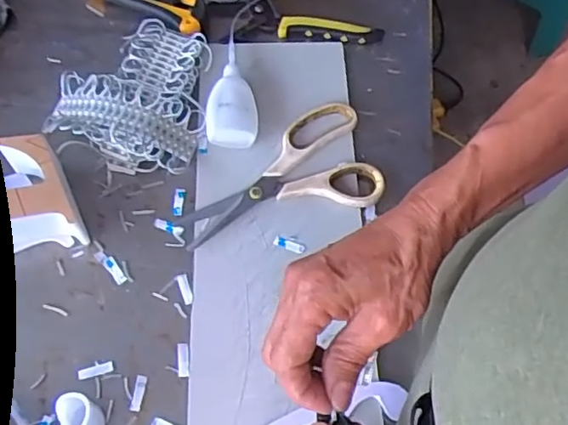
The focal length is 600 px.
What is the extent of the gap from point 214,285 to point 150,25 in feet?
0.854

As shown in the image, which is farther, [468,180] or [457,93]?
[457,93]

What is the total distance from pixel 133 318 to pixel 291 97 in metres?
0.253

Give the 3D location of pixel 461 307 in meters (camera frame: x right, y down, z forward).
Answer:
(0.082, 0.044, 0.279)

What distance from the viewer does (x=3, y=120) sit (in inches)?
21.42

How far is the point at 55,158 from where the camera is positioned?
0.505 metres

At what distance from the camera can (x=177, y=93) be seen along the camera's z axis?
1.764ft

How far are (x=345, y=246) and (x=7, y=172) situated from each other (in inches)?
12.73

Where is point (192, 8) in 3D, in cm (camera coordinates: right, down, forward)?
(-8.9, -20.0, 58.9)

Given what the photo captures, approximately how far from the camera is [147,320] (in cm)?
46.5

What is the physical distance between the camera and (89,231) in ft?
1.624

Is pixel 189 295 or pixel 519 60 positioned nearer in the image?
pixel 189 295

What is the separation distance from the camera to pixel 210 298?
469 mm

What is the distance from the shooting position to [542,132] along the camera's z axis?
34.7cm

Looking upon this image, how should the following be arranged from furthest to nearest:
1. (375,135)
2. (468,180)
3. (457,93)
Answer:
(457,93), (375,135), (468,180)

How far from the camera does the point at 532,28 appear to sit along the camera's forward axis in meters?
1.585

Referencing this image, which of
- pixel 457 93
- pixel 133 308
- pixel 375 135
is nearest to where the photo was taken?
pixel 133 308

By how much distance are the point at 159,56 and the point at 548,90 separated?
34.5 cm

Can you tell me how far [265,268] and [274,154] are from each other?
11.0cm

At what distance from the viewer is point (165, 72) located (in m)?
0.546

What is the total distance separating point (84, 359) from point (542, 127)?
1.154 ft

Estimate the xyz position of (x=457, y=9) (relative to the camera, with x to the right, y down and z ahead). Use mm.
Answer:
(435, -509, 1515)
